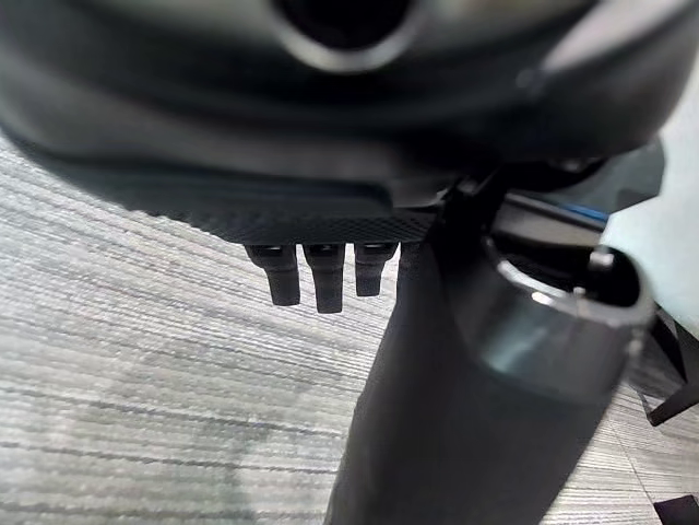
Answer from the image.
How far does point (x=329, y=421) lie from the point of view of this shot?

21.3 cm

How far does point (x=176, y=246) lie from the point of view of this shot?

22.4 cm

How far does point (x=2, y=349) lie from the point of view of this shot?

14.4 cm

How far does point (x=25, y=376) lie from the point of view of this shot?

14.4 cm

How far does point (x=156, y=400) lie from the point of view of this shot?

16.8 cm

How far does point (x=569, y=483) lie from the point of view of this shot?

29.1 cm

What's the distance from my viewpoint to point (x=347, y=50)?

4.0 cm

